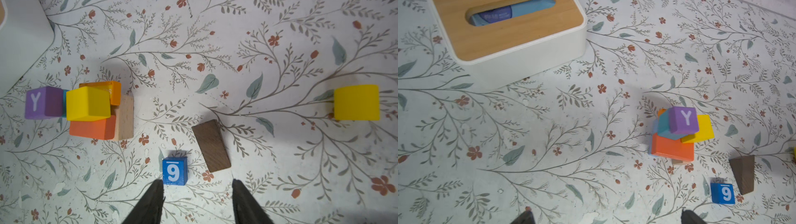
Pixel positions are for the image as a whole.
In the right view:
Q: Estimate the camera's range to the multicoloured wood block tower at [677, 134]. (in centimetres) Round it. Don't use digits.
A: Twenty centimetres.
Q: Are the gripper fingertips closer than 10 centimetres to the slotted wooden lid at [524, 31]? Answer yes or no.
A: No.
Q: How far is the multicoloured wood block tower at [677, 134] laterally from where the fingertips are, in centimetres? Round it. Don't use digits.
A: Right by nine centimetres.
